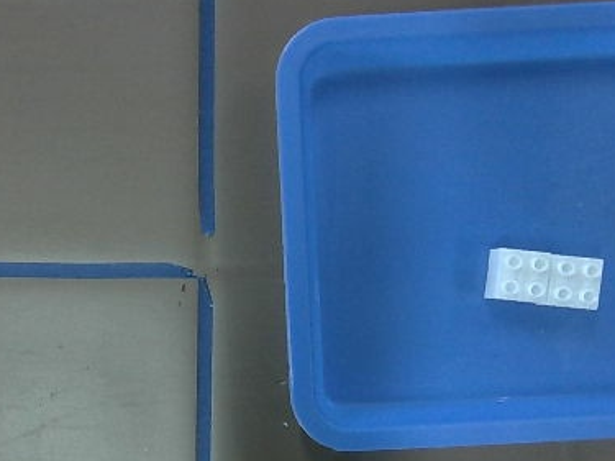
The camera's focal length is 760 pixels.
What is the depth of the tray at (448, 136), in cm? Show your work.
True span ≈ 26.3 cm
Opposite edges: (494, 11), (514, 442)
Span in the image = sqrt((514 - 494)^2 + (442 - 11)^2) = 431 px
Distance = focal length * true span / span in the image = 760 * 26.3 / 431 = 46.4 cm
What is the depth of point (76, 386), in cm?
51.1
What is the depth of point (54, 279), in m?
0.51
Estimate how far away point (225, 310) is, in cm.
50.5
